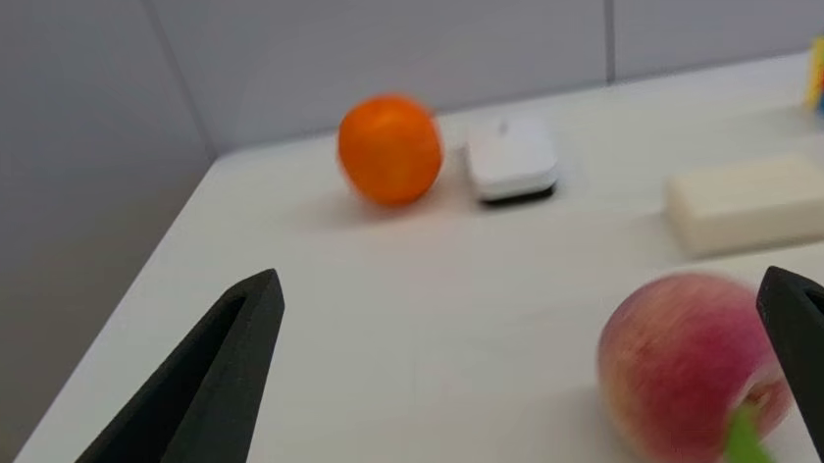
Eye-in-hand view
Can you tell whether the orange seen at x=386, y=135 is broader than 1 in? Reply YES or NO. YES
